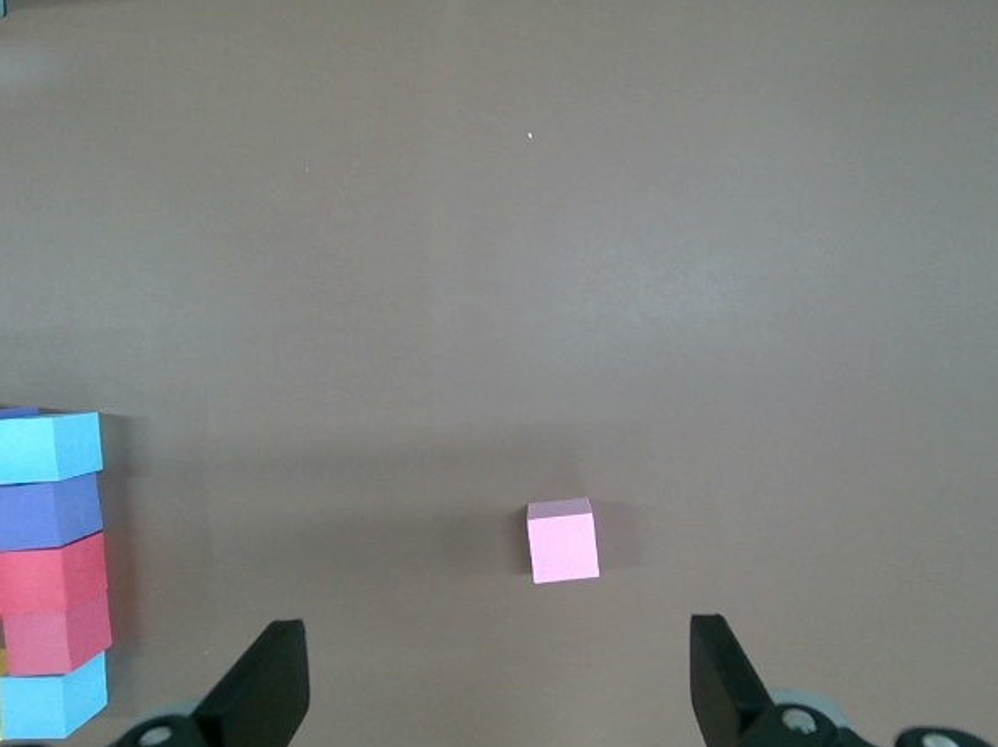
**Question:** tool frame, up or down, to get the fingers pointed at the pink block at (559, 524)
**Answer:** Down.

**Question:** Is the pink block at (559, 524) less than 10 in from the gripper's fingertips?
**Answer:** No.

